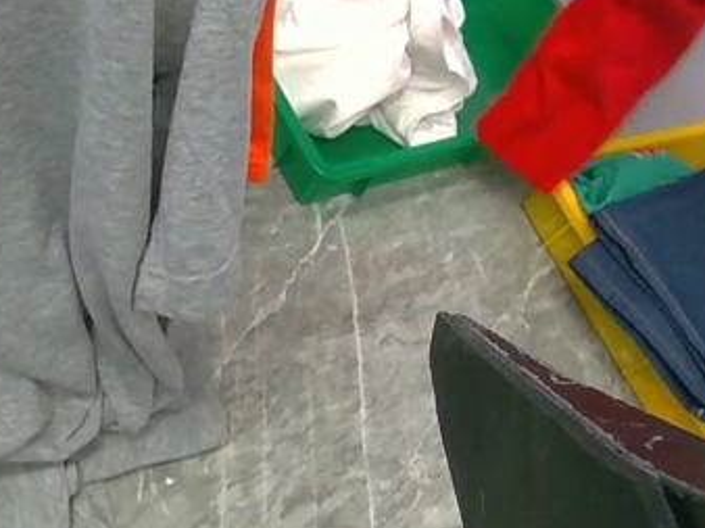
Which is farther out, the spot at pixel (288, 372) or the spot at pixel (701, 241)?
the spot at pixel (701, 241)
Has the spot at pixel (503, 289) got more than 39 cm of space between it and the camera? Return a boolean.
true
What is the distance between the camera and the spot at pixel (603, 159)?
75.2 cm
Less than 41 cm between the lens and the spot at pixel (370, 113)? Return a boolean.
false
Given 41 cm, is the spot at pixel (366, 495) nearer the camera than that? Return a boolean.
false
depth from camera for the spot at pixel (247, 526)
52.2 cm
